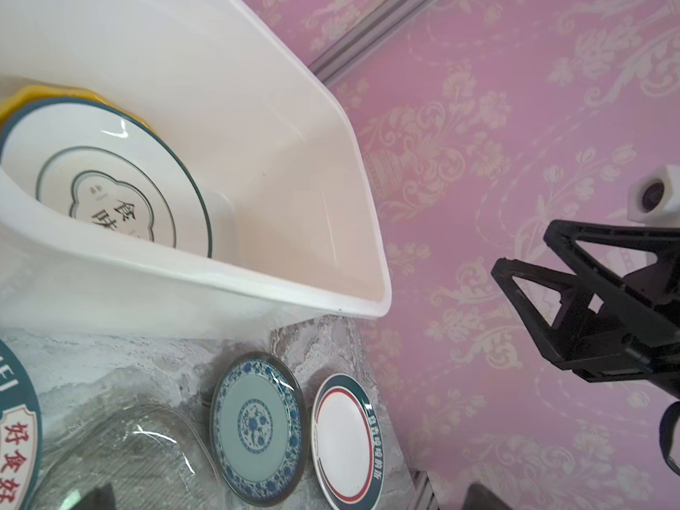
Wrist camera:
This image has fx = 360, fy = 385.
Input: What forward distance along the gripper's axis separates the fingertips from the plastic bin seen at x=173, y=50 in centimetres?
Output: 29.4 cm
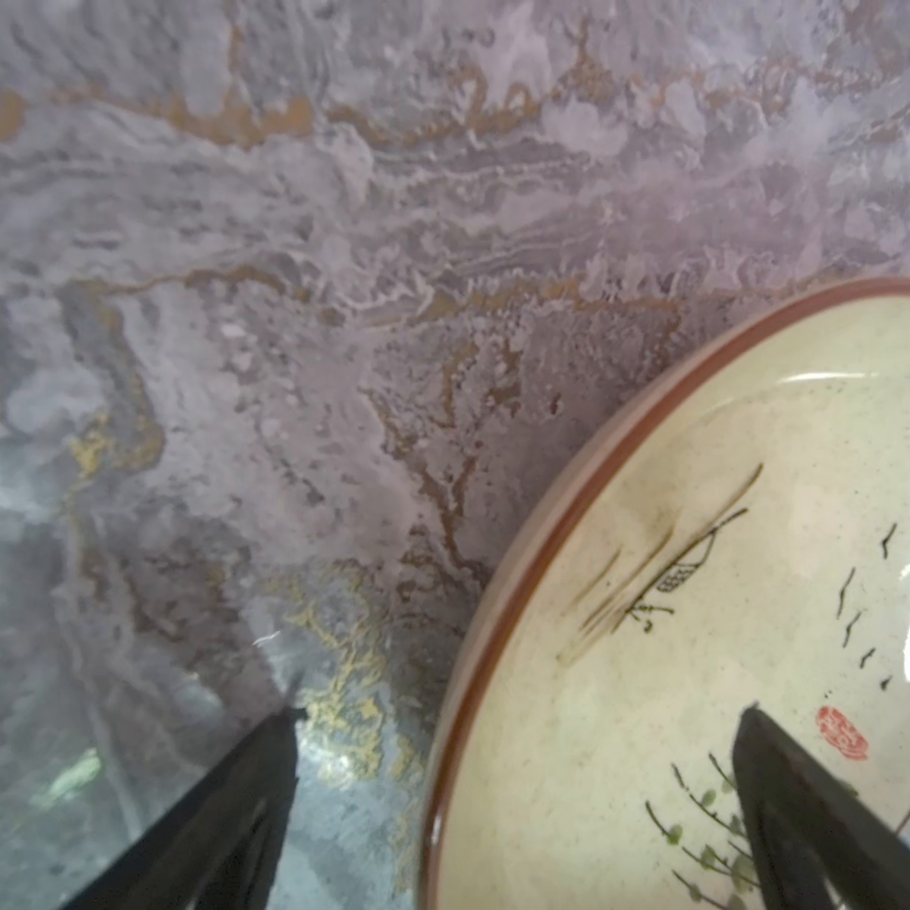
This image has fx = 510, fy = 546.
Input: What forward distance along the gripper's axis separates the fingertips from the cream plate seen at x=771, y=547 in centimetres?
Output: 4.7 cm
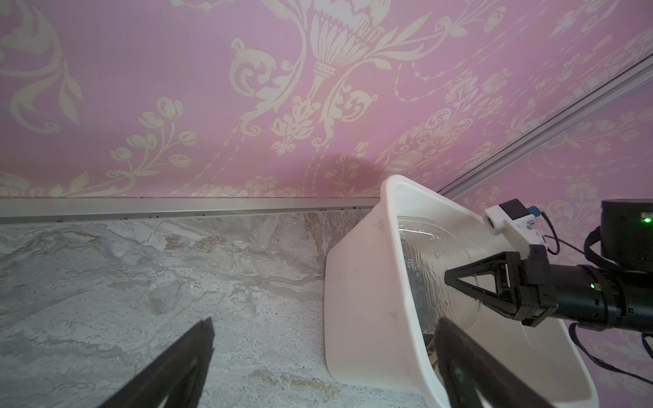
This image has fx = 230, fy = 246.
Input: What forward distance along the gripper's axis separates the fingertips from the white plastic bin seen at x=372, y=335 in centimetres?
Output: 8.9 cm
